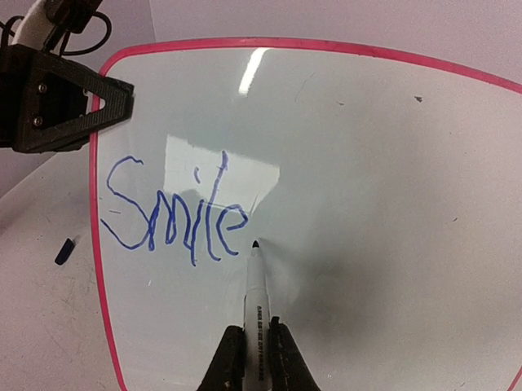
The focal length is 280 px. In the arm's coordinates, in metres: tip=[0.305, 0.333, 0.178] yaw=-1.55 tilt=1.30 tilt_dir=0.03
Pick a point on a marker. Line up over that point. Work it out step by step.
Marker: at (256, 380)
Where the gripper would land: (261, 337)
Offset right in the image: about -0.001 m
Offset up in the image: about -0.020 m
Image right, in the arm's axes = (cos(yaw), sin(yaw)) = (cos(-1.55), sin(-1.55)) = (0.021, -1.000)
Image up, in the arm's axes = (-sin(yaw), cos(yaw)) = (1.000, 0.021)
Move = offset right * image right + offset up * image up = -0.001 * (0.021, -1.000) + (-0.020) * (1.000, 0.021) = (-0.020, 0.001) m
New position = tip + move = (0.305, 0.333) + (-0.020, 0.001) = (0.285, 0.334) m
Length of the move = sqrt((-0.020)^2 + 0.001^2) = 0.02002 m
Lined up already (within 0.02 m)? 0.02002 >= 0.02, so no
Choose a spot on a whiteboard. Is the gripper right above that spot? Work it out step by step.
Whiteboard: at (367, 162)
Where the gripper would land: (261, 337)
Offset right in the image: about 0.052 m
Offset up in the image: about 0.069 m
Image right, in the arm's axes = (cos(yaw), sin(yaw)) = (cos(-1.55), sin(-1.55)) = (0.021, -1.000)
Image up, in the arm's axes = (-sin(yaw), cos(yaw)) = (1.000, 0.021)
Move = offset right * image right + offset up * image up = 0.052 * (0.021, -1.000) + 0.069 * (1.000, 0.021) = (0.070, -0.051) m
New position = tip + move = (0.305, 0.333) + (0.070, -0.051) = (0.375, 0.282) m
Length of the move = sqrt(0.070^2 + (-0.051)^2) = 0.087 m
Lined up (within 0.02 m)? 0.087 >= 0.02, so no
